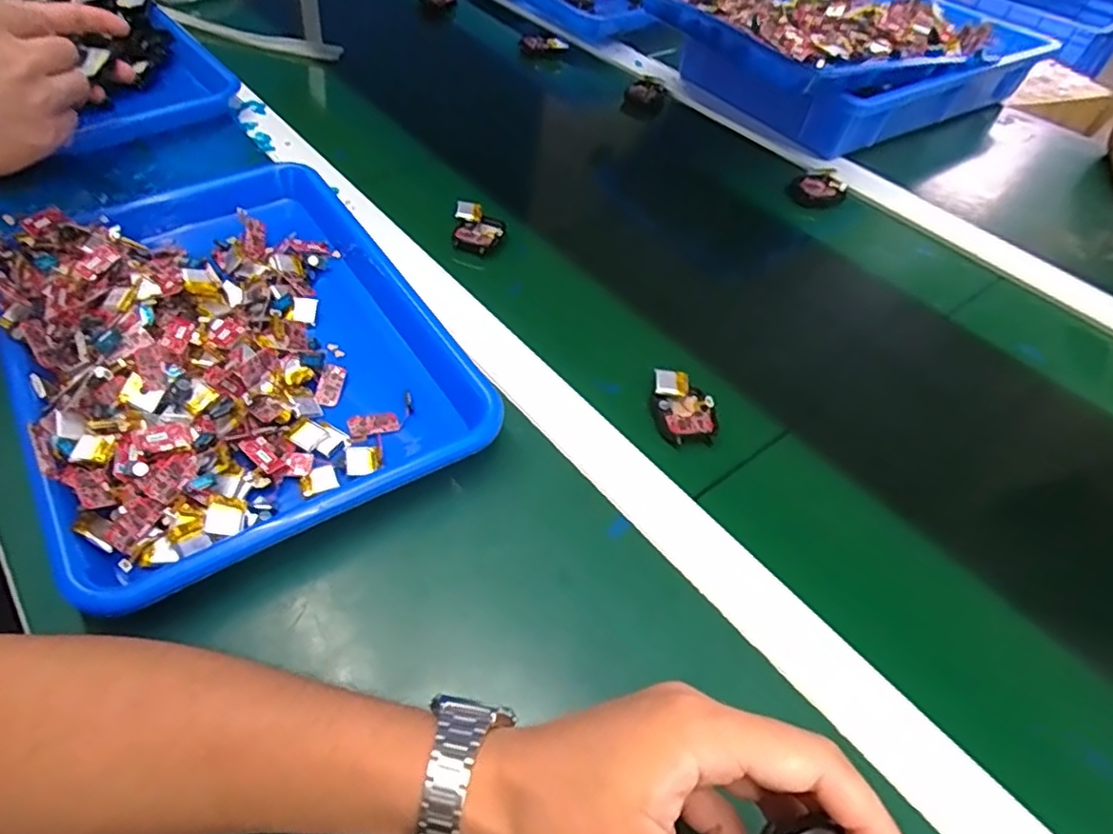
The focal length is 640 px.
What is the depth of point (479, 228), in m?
0.534
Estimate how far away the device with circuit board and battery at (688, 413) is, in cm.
42.8
